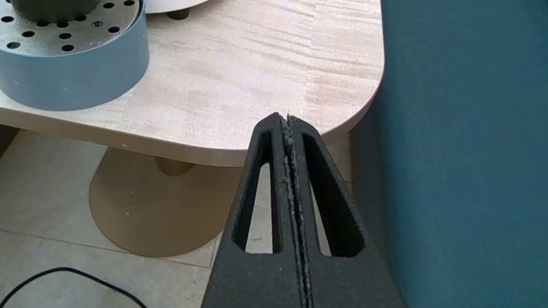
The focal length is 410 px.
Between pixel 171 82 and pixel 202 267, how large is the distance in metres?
0.731

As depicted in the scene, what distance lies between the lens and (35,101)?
28.1 cm

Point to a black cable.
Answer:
[119, 289]

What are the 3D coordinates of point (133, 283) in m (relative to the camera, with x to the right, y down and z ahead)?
(-0.321, 0.294, 0.920)

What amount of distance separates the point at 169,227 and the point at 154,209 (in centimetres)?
6.4

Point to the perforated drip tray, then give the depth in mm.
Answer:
[57, 43], 266 mm

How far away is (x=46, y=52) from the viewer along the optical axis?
0.258 m

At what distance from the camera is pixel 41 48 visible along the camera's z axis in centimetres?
26.1

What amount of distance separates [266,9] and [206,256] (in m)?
0.719

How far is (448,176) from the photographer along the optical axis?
27.58 inches

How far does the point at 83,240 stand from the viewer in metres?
0.961

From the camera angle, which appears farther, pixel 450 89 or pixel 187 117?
pixel 450 89

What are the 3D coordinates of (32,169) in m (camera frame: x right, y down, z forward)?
(-0.644, 0.041, 1.056)

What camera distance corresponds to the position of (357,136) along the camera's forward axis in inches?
37.10

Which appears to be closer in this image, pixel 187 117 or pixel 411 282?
pixel 187 117

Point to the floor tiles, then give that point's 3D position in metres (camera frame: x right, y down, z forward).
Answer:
(25, 223), at (-0.604, 0.170, 0.964)

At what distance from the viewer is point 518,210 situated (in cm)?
67.9

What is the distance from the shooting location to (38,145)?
1.103 metres

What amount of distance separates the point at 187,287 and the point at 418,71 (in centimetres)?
68.6

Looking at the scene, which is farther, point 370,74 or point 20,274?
point 20,274
